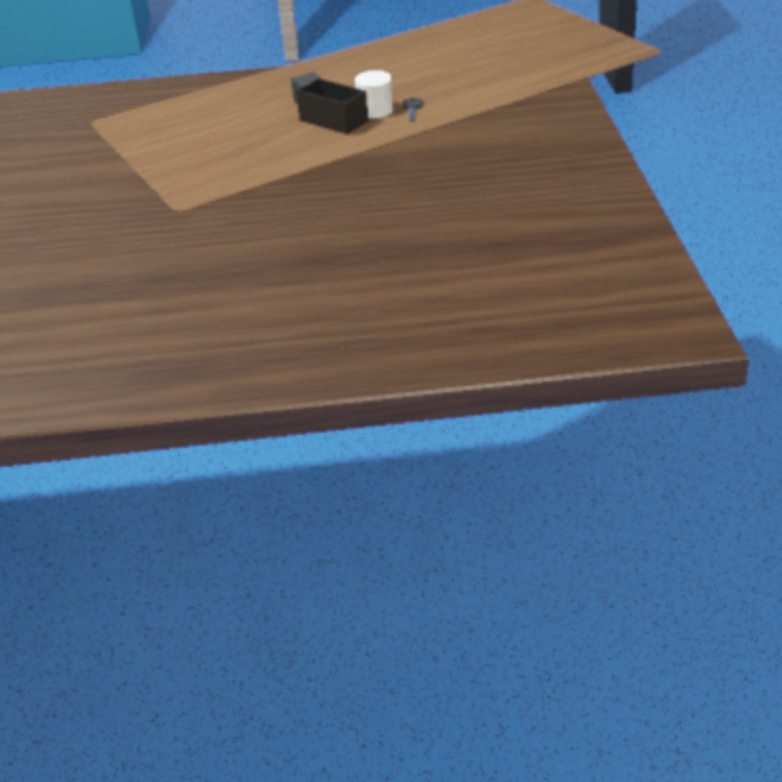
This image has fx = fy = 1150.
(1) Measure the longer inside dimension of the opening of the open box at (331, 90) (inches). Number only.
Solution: 2.4
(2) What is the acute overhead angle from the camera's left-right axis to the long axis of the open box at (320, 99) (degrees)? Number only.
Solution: 38
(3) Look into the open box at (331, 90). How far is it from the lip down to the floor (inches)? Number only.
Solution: 1.3
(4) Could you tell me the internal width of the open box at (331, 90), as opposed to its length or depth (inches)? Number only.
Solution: 1.3
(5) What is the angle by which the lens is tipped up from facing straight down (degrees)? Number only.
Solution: 51
